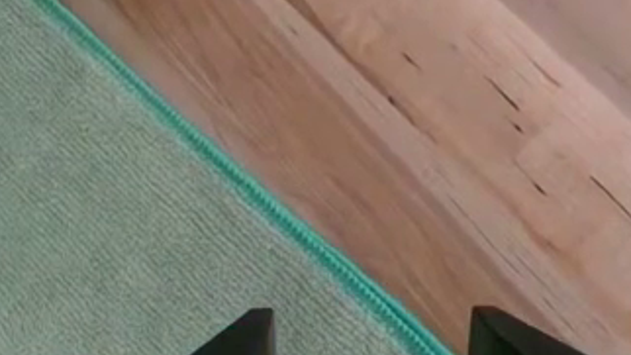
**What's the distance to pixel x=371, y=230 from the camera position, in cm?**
19.7 centimetres

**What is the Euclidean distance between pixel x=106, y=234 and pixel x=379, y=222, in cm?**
9.0 centimetres

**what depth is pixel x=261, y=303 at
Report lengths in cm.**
19.8 centimetres

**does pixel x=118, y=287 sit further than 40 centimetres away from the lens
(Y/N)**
N

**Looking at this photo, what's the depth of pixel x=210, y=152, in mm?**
211 millimetres

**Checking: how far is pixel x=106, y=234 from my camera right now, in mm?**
211 millimetres

